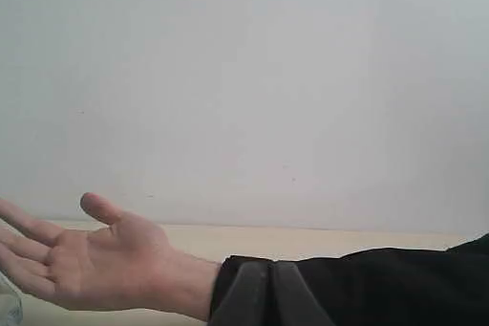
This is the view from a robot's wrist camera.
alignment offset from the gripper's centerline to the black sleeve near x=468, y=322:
13.0 centimetres to the right, 12.7 centimetres down
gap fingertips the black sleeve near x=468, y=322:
23.4 centimetres
